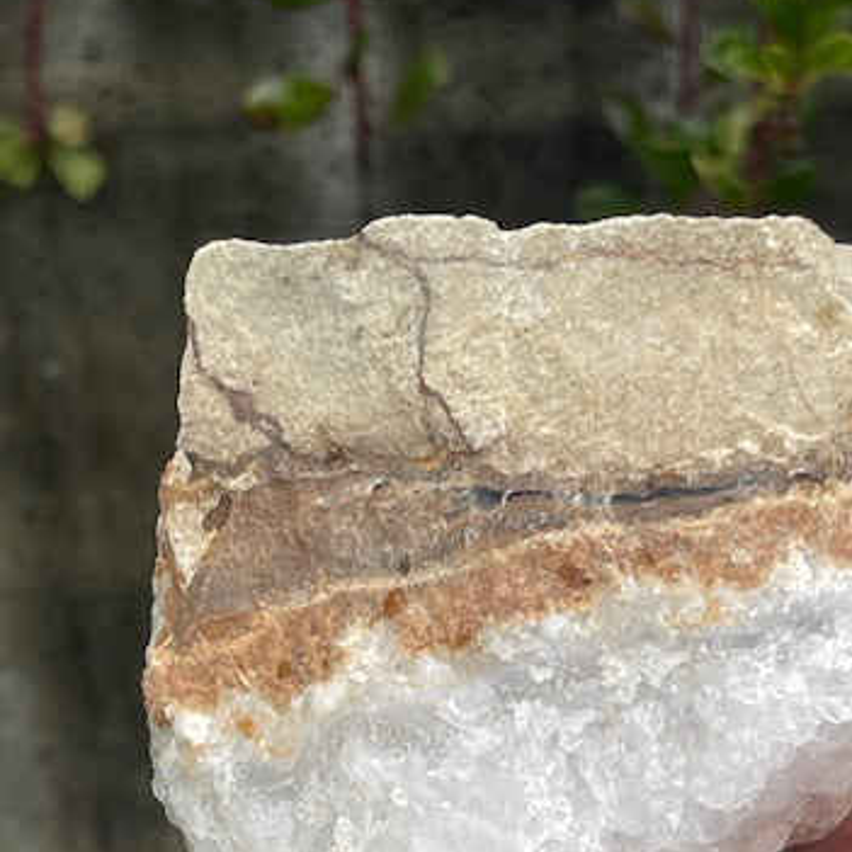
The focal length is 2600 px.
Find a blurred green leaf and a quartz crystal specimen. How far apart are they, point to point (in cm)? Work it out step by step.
Blurred green leaf: at (287, 100), depth ≈ 38.4 cm
Quartz crystal specimen: at (544, 666), depth ≈ 32.0 cm
Difference in the image plane ≈ 9.3 cm
Depth difference = 38.4 - 32.0 = 6.4 cm
Straight-line distance = sqrt(difference in the image plane^2 + depth difference^2) = sqrt(9.3^2 + 6.4^2) = 11.3 cm
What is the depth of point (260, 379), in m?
0.328
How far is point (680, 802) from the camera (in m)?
0.322
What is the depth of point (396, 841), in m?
0.323
